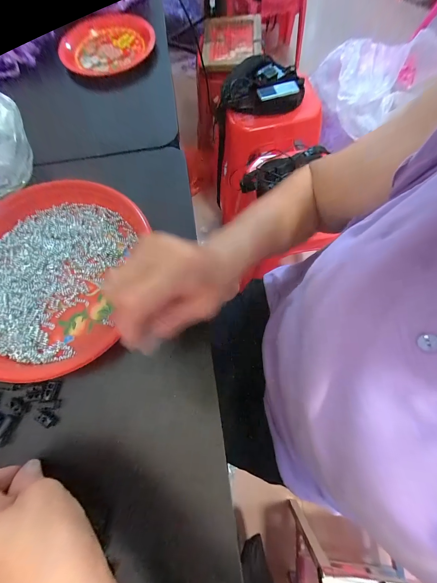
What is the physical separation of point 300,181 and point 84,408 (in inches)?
15.32

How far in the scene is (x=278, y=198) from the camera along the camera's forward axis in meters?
0.312

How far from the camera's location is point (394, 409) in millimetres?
159

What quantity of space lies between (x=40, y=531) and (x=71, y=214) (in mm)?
310

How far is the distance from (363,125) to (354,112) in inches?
2.65

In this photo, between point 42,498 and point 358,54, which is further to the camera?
point 358,54

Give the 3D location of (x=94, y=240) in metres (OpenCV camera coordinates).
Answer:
(-0.156, -0.063, 0.285)

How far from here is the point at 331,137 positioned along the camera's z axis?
3.872 feet

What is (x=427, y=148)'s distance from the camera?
16.1cm

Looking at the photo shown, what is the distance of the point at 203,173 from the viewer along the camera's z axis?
1010 millimetres

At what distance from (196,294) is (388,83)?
5.068 feet

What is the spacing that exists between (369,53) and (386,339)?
152.9cm

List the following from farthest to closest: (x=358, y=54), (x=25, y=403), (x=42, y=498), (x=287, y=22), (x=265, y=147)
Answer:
(x=287, y=22) > (x=358, y=54) > (x=265, y=147) > (x=25, y=403) > (x=42, y=498)

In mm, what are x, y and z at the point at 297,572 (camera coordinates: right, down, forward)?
(274, 982, 762)

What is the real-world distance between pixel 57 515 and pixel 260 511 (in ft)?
3.121

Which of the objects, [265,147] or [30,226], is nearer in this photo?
[30,226]

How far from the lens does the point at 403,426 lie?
0.499ft

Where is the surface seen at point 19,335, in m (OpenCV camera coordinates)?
(-0.218, 0.049, 0.247)

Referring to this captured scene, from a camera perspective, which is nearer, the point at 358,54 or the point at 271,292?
the point at 271,292

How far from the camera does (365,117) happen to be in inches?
40.95

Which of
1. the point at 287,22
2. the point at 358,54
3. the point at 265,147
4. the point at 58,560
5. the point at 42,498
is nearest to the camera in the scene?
the point at 58,560

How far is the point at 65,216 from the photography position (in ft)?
0.982

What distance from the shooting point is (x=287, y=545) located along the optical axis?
760mm
